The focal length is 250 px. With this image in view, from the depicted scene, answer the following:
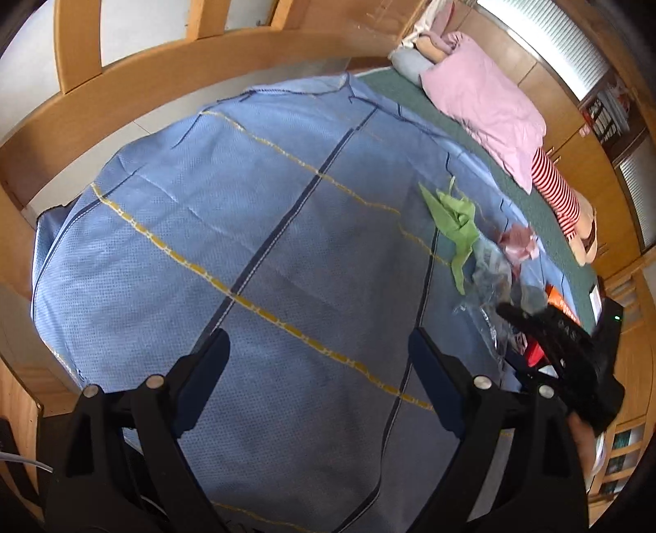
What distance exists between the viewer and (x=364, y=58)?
0.488 metres

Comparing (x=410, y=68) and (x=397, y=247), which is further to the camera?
(x=410, y=68)

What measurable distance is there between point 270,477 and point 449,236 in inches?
11.98

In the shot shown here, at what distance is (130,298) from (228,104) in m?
0.253

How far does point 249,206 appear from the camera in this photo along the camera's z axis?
0.666 ft

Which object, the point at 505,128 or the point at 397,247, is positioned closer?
the point at 397,247

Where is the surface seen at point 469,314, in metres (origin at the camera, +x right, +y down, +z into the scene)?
(0.171, 0.056, 0.244)

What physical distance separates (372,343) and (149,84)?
0.311 m

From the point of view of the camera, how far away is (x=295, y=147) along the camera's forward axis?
0.836 ft

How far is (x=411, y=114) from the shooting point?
40.8 cm

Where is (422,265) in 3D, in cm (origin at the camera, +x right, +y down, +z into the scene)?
(10.8, 0.1, 24.6)

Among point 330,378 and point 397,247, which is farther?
point 397,247

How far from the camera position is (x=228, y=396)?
0.456 feet

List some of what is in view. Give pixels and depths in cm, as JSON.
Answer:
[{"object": "blue blanket", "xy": [246, 213], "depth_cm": 20.0}]

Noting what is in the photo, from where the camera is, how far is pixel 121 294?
5.39 inches

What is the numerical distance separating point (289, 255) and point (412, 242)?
0.136 meters

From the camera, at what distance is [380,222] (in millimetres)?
248

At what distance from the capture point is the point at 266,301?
0.576 feet
